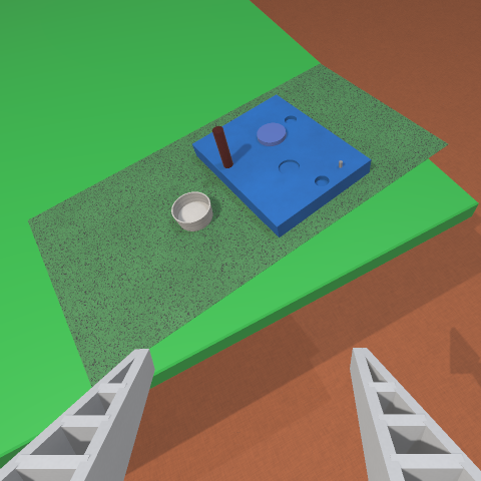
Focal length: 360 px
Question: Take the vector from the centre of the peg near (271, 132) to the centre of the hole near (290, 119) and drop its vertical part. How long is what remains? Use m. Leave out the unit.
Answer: 0.040

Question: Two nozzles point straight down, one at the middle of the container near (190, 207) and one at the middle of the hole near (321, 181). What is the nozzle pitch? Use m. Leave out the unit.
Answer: 0.160

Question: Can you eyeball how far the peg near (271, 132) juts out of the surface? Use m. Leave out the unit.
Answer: 0.006

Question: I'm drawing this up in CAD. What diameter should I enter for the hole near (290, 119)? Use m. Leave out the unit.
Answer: 0.017

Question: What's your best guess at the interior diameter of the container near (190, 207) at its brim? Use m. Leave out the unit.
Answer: 0.045

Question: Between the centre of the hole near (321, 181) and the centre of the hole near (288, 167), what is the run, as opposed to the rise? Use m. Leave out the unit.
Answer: 0.047

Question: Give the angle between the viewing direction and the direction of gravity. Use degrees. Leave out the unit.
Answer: 35

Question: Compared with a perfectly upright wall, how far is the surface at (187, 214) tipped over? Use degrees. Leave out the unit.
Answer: 90

